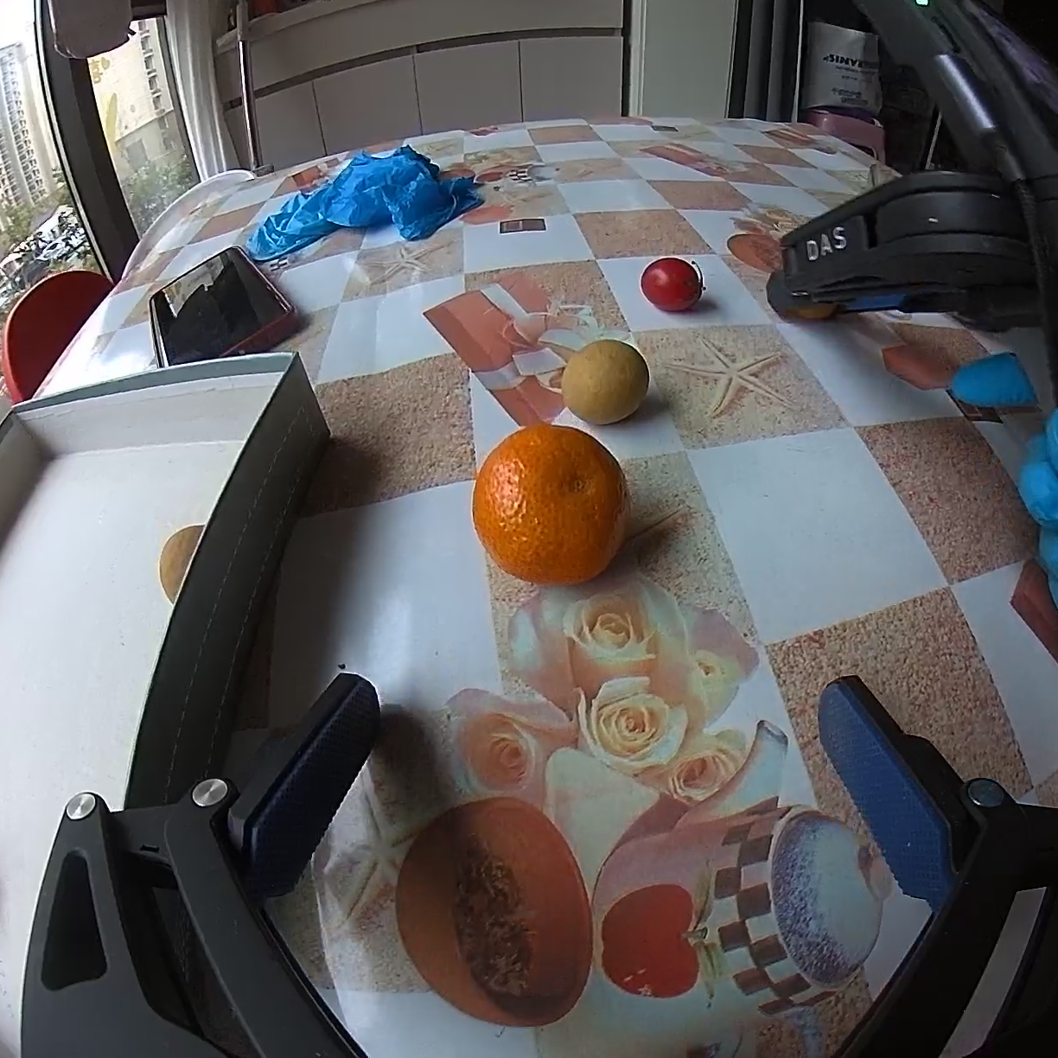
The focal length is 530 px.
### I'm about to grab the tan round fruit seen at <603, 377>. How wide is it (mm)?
about 26 mm

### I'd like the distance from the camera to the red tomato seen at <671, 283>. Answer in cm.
about 19.8 cm

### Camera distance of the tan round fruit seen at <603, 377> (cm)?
about 15.3 cm

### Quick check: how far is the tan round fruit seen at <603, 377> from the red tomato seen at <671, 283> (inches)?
about 3.0 in

